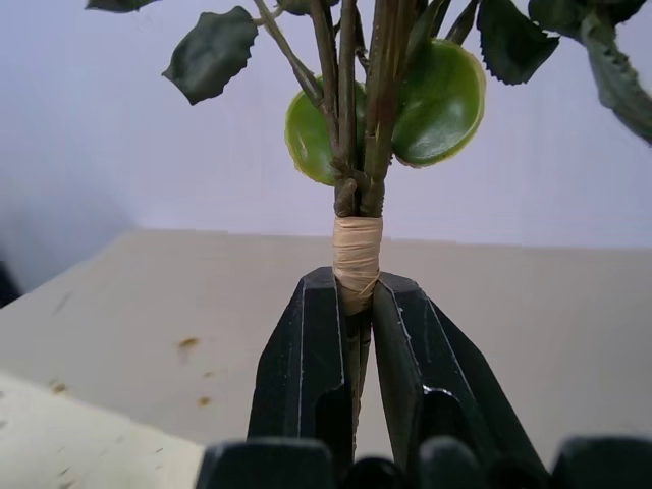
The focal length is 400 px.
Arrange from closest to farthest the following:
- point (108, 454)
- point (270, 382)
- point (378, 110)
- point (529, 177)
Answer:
point (270, 382) < point (378, 110) < point (108, 454) < point (529, 177)

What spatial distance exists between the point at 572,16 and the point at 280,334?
0.094 metres

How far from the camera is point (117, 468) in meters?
0.357

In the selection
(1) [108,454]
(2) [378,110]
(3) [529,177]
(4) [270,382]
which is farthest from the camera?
(3) [529,177]

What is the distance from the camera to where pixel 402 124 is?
0.091m

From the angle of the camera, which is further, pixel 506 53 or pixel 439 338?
pixel 506 53

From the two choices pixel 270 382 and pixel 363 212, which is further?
pixel 363 212

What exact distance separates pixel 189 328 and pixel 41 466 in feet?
0.686

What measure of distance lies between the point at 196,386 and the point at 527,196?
18.20 inches

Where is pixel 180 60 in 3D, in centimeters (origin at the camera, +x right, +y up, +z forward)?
(-3.5, 4.6, 10.0)

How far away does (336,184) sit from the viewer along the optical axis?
0.089m

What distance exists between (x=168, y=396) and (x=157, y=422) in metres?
0.033

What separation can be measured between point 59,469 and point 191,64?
42.0 cm

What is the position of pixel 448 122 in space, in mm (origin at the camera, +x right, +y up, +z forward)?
(28, 27, 89)

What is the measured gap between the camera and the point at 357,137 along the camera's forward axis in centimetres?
8.9

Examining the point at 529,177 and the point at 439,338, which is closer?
the point at 439,338

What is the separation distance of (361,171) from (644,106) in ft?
0.206

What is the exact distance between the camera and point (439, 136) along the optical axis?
0.294ft

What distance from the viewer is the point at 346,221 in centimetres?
8.9

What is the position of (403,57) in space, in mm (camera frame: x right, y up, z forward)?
(17, 39, 82)

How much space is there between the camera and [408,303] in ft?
0.255

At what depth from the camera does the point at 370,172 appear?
0.290ft

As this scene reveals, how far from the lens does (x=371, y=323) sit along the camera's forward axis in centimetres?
9.3
